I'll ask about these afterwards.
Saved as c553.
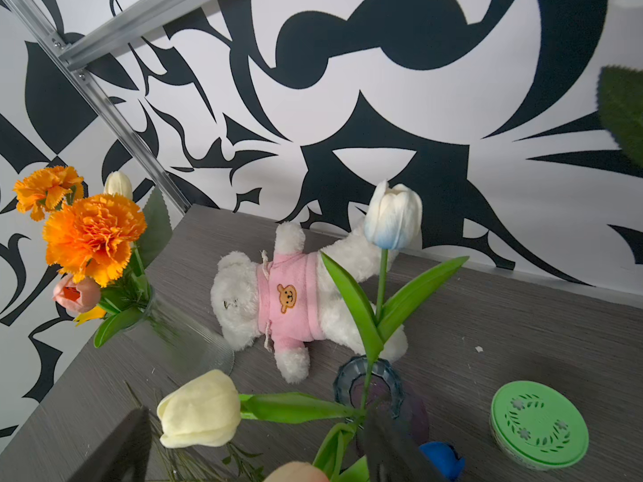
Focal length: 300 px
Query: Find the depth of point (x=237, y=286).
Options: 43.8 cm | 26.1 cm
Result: 43.8 cm
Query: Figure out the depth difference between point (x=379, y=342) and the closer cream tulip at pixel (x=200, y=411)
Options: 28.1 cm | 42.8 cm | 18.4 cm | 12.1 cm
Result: 12.1 cm
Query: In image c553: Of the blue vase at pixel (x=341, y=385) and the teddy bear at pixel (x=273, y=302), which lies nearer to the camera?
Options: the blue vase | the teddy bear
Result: the blue vase
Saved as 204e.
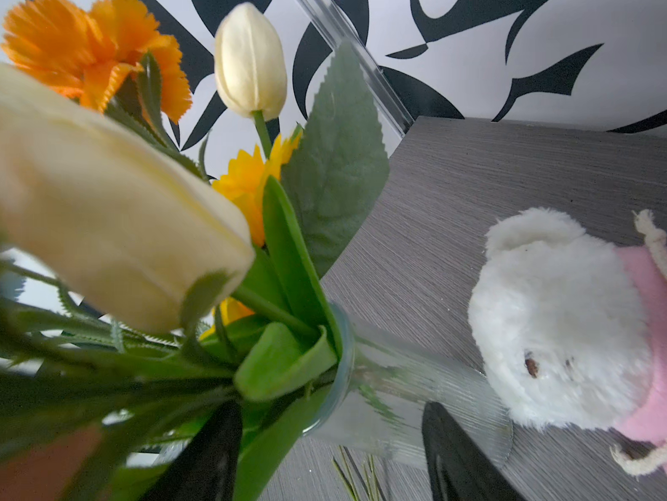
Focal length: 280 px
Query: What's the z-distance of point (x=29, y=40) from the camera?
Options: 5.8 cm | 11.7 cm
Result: 11.7 cm
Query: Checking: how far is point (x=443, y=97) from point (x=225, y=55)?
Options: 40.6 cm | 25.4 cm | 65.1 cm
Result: 40.6 cm
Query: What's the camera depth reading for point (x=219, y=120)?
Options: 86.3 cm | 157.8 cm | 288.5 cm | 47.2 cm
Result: 47.2 cm
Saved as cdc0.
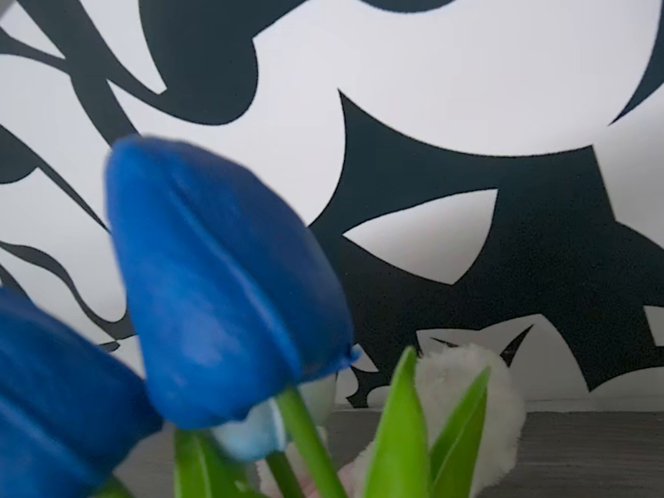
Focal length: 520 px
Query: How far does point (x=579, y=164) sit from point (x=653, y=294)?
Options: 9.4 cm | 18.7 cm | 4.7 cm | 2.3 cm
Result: 9.4 cm
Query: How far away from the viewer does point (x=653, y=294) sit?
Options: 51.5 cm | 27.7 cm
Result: 27.7 cm
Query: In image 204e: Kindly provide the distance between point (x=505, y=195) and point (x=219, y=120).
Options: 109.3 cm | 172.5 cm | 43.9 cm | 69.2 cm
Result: 43.9 cm
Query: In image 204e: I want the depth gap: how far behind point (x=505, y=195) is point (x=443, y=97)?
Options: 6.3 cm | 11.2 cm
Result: 11.2 cm
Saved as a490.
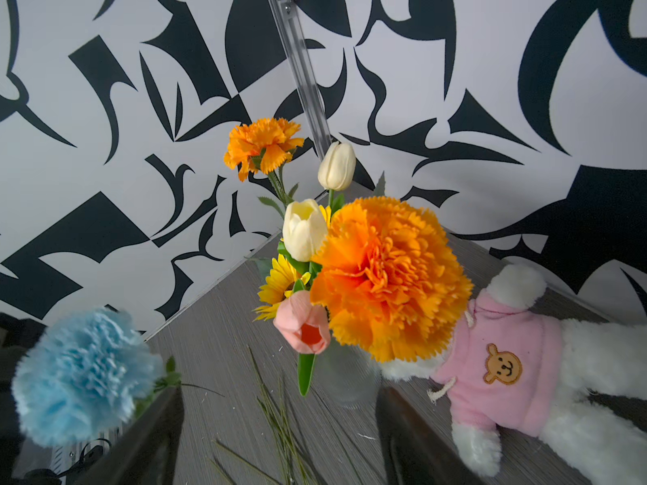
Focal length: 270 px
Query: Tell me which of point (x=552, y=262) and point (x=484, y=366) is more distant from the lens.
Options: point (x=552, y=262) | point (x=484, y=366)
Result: point (x=552, y=262)
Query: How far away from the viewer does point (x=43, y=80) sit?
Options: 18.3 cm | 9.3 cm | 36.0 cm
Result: 36.0 cm
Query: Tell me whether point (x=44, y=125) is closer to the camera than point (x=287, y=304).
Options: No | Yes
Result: No
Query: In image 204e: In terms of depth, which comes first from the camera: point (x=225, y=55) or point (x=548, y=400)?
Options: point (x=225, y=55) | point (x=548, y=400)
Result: point (x=225, y=55)
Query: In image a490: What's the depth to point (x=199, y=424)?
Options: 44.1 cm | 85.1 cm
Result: 44.1 cm
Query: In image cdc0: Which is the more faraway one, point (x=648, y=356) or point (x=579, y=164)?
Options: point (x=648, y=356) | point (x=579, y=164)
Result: point (x=648, y=356)
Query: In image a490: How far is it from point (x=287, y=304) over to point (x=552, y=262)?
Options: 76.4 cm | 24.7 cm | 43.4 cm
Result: 43.4 cm
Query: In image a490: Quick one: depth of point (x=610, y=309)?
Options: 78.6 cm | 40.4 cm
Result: 40.4 cm
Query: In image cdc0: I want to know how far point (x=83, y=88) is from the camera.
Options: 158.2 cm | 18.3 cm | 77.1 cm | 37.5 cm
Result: 37.5 cm
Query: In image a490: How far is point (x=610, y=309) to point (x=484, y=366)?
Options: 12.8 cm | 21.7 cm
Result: 21.7 cm
